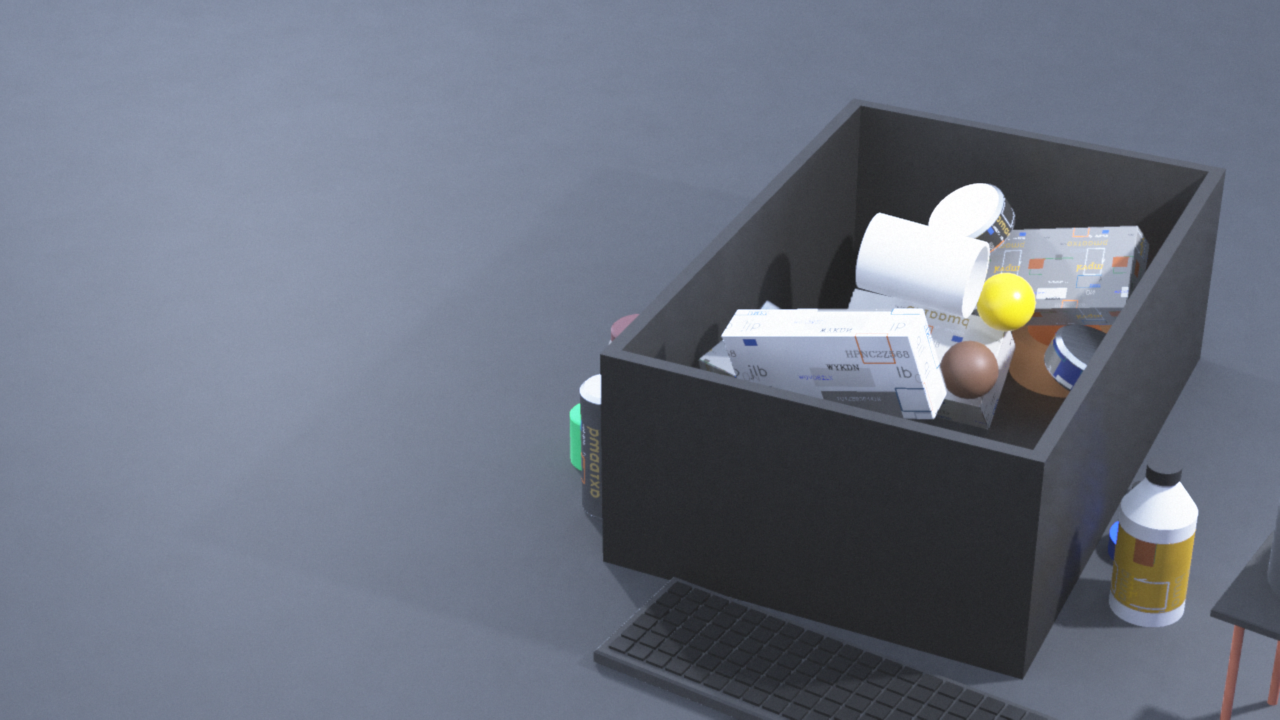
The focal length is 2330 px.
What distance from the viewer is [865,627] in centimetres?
203.6

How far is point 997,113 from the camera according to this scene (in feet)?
9.794

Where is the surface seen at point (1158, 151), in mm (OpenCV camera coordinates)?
(641, -258, 2886)

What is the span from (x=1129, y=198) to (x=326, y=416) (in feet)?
2.779

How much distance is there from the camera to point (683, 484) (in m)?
2.053

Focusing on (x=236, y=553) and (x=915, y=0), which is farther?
(x=915, y=0)

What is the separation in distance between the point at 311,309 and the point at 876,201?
0.625 m

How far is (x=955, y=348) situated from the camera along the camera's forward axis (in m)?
2.248

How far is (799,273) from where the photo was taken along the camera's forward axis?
2.415 m

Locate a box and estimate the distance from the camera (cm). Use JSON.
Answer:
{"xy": [1074, 271], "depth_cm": 231.6}

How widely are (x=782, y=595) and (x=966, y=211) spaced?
50.8cm

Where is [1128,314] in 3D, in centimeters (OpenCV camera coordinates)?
(43.6, -4.1, 208.3)

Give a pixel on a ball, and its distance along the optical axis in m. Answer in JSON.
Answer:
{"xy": [969, 369], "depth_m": 2.232}

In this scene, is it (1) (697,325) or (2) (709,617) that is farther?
(1) (697,325)

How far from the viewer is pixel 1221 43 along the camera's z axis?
125.22 inches

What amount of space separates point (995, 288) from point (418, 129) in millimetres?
957

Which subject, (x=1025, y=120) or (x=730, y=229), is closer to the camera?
(x=730, y=229)

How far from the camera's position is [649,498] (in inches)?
81.79

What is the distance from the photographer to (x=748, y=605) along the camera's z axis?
205.5 centimetres
